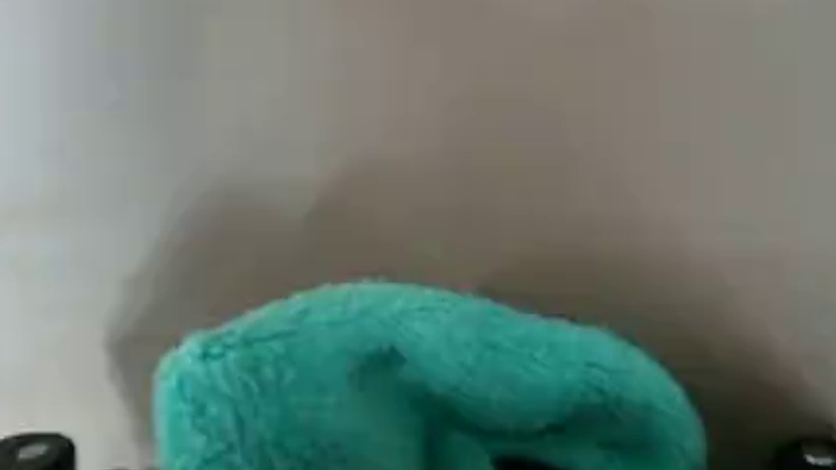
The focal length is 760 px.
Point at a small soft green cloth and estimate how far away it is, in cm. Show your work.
Position in the image: (336, 426)
Edges: (158, 446), (704, 446)
Apparent size = 704 − 158 = 546 px
Actual size ≈ 7.9 cm
Distance from the camera = focal length × actual size ÷ apparent size = 760 × 7.9 ÷ 546 = 11.0 cm
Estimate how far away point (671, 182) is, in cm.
11.9
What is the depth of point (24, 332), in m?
0.151
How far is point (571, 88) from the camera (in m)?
0.116
